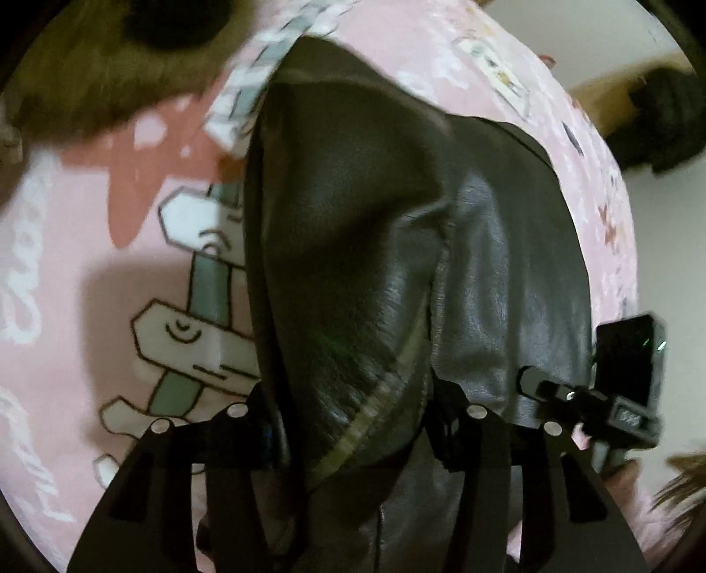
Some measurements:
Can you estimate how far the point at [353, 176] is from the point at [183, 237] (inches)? 4.0 in.
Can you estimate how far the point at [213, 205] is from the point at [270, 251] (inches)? 2.6 in.
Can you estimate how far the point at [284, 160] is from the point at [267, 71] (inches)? 4.7 in.
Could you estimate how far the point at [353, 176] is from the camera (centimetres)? 11.2 cm.
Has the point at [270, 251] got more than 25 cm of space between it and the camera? No.
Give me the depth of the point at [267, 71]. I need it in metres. 0.150 m.
